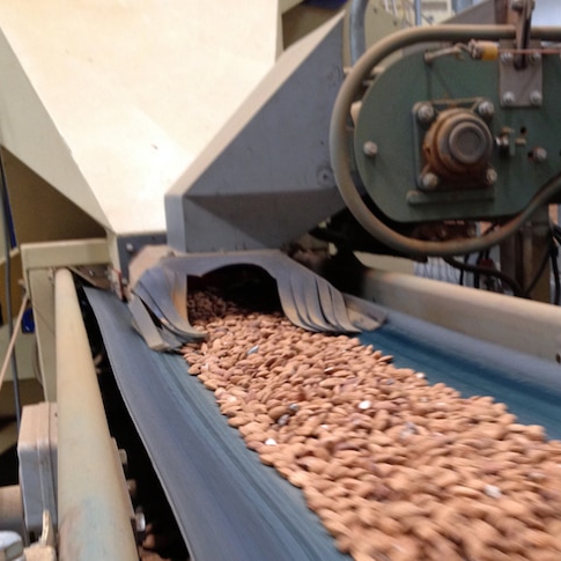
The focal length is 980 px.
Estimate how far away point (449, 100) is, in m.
2.01
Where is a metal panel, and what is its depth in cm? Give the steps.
Pixel: (265, 159)
Edges: (200, 251), (339, 17)
Apparent size = sqrt((339 - 200)**2 + (251 - 17)**2) = 272 px
True size ~ 56.4 cm
Depth = focal length * true size / apparent size = 980 * 56.4 / 272 = 203.2 cm
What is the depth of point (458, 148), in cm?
196.4
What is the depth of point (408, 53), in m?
2.00
